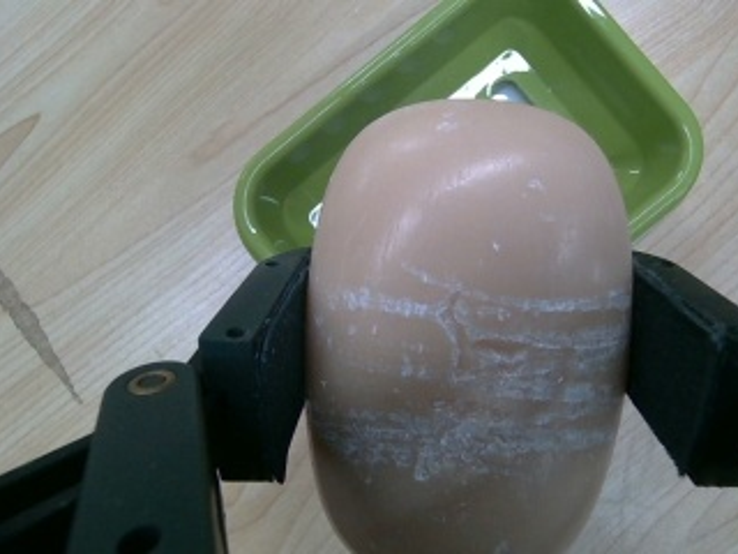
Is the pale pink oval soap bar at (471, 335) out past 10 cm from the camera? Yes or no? No
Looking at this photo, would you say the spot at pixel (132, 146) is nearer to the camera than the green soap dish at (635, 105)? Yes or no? No
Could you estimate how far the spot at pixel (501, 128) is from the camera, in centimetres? The spot at pixel (501, 128) sits about 7.3 cm away.
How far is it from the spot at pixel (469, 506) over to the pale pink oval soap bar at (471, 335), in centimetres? Best guess: 2.6 cm.
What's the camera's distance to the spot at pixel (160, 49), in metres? Somewhere near 0.196 m.
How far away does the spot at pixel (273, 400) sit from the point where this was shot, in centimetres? The spot at pixel (273, 400) sits about 7.3 cm away.
